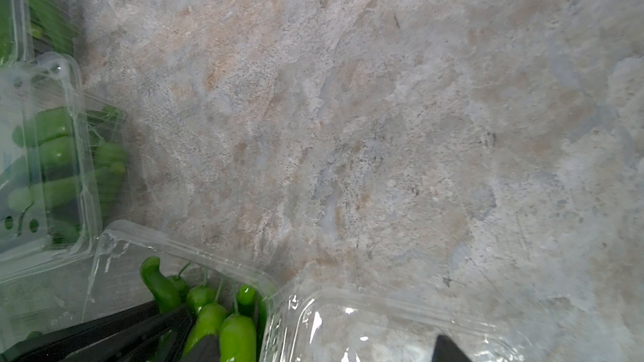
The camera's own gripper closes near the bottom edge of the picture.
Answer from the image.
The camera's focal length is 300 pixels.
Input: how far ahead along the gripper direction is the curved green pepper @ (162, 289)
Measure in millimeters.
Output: 88 millimeters.
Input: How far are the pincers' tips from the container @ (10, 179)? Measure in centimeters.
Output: 22.5 centimeters.
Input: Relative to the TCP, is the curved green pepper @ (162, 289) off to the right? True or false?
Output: False.
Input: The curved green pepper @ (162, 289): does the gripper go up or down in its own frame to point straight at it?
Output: Down.
